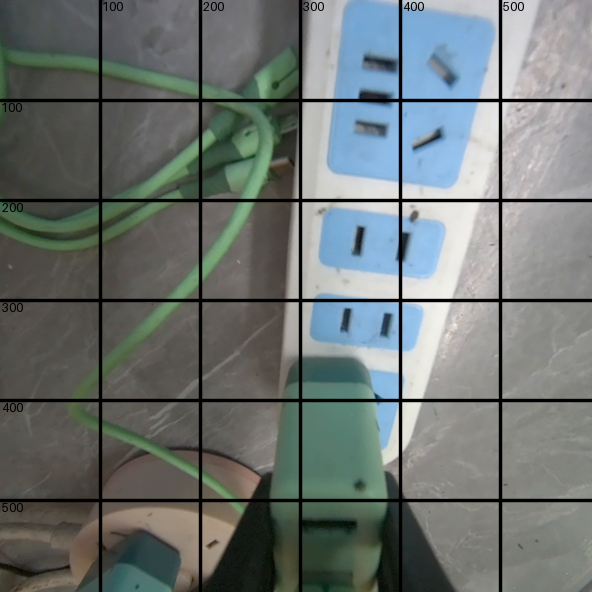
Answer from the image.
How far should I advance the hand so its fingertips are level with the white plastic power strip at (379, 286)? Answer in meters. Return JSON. {"answer_m": 0.024}
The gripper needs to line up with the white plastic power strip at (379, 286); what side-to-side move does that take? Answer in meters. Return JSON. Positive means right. {"right_m": 0.015}
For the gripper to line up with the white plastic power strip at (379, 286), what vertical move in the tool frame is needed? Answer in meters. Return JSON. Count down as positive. {"down_m": -0.048}
